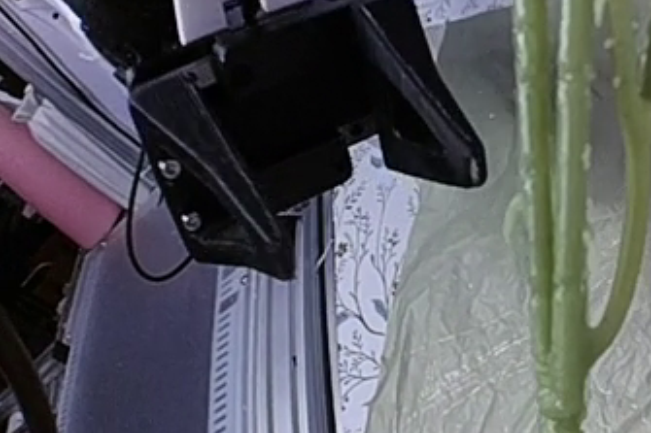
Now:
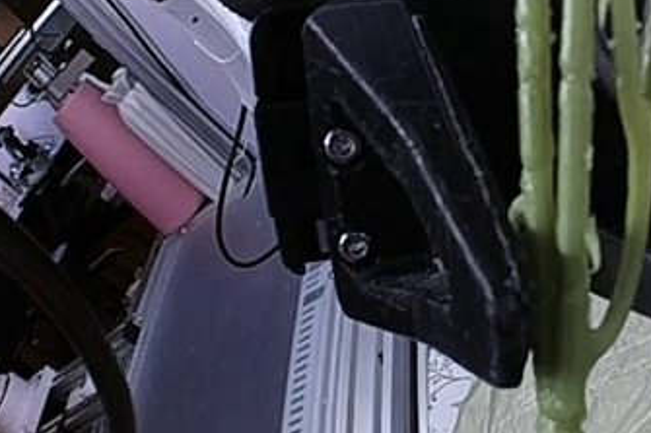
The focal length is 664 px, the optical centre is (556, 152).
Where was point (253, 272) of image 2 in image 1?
[167, 286]
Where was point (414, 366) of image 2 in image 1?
[328, 367]
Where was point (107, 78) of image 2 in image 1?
[18, 94]
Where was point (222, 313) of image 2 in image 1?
[144, 326]
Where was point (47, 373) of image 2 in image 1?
out of view
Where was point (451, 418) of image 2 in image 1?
[363, 418]
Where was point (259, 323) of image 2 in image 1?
[179, 333]
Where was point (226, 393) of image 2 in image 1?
[154, 406]
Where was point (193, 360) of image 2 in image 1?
[121, 375]
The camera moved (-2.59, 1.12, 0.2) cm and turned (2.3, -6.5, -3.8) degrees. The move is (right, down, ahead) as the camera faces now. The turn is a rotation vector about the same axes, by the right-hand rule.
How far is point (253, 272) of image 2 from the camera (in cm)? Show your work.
Match in image 1: (167, 286)
Lens distortion: too large to triangulate
Depth ~ 69.7 cm
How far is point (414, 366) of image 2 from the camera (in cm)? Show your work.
Match in image 1: (328, 367)
Lens distortion: too large to triangulate
Depth ~ 47.1 cm
